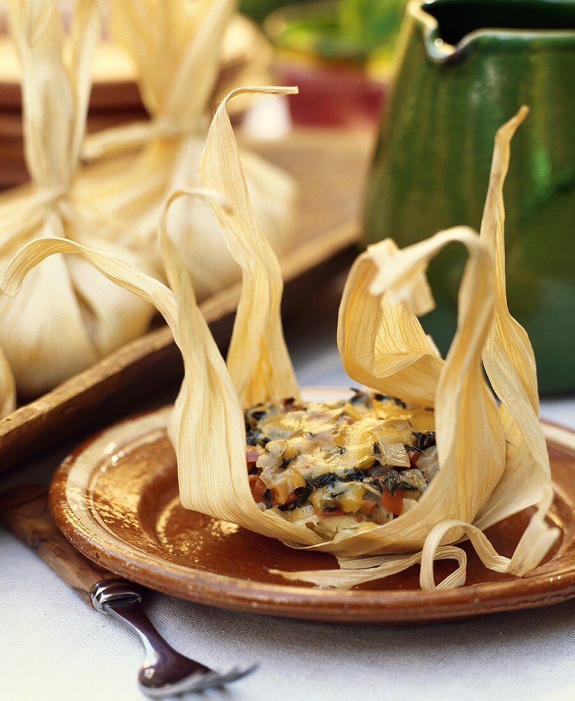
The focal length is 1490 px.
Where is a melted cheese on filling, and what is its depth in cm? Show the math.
Location: (341, 460)
Endpoints: (248, 461), (436, 458)
Span in the image = √((436 − 248)² + (461 − 458)²) = 188 px
Physical span ≈ 7.5 cm
Distance from the camera = focal length × physical span ÷ span in the image = 1490 × 7.5 ÷ 188 = 59.4 cm
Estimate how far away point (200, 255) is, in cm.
81.7
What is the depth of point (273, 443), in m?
0.601
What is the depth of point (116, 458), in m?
0.650
